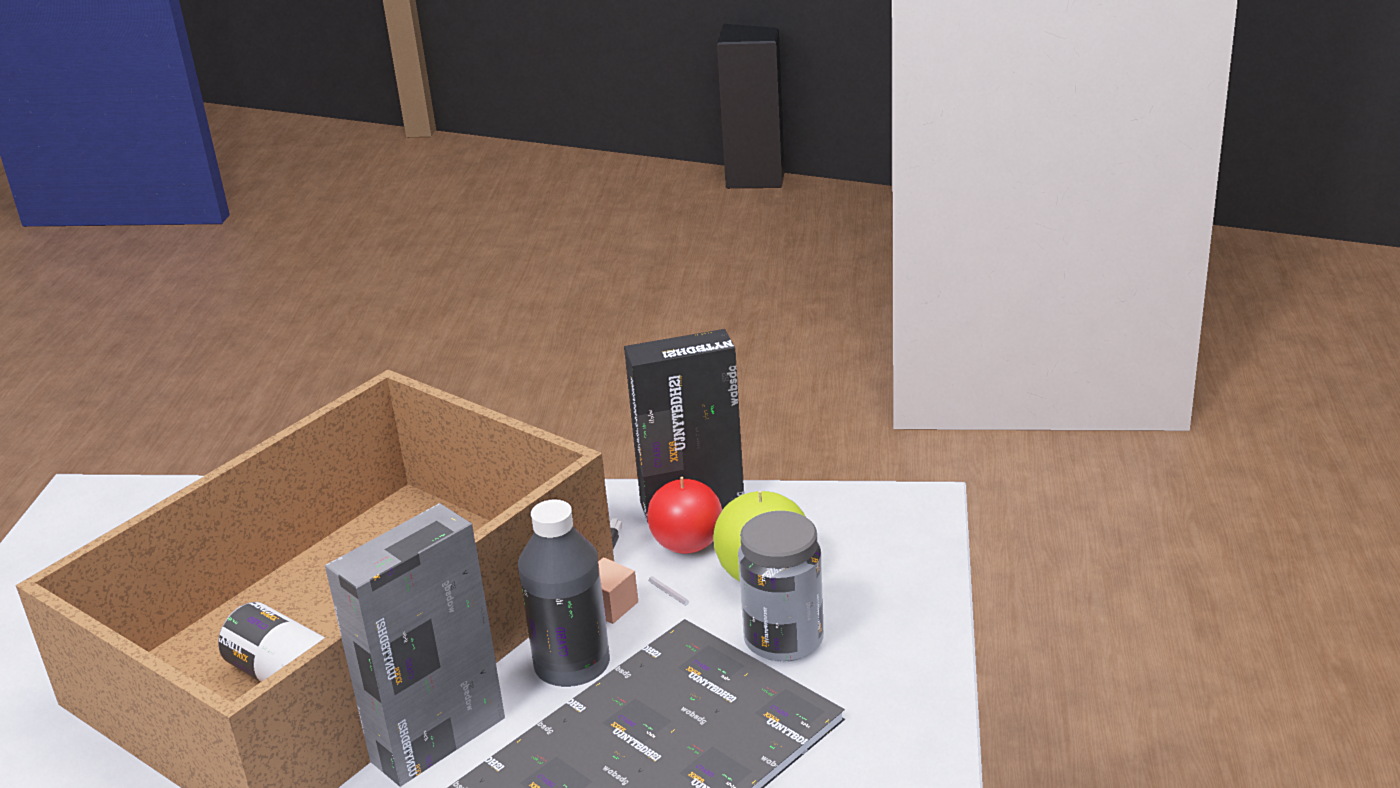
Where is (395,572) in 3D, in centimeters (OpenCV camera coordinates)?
(-20.8, 12.2, 108.7)

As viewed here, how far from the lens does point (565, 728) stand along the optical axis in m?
1.188

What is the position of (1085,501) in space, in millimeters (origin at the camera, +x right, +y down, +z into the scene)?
(664, 185, 2738)

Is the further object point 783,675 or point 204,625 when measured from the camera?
point 204,625

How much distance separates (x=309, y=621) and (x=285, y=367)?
82.19 inches

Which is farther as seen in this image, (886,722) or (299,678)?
(886,722)

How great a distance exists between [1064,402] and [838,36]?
1287mm

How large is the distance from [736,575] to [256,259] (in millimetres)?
2757

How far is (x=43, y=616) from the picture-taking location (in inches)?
47.09

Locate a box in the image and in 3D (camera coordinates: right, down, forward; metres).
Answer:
(686, 414), at (-0.012, 0.018, 1.377)

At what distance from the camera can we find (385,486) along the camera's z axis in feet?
4.848

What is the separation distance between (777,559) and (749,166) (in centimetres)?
282.2

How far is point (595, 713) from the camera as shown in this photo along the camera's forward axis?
120.0 centimetres

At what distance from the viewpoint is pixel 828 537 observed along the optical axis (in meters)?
1.390

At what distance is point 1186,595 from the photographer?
8.218 ft

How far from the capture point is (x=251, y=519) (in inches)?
53.50

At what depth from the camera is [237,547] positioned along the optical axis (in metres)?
1.355

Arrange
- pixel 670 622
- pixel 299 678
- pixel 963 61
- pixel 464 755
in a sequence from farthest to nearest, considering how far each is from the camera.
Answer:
1. pixel 963 61
2. pixel 670 622
3. pixel 464 755
4. pixel 299 678
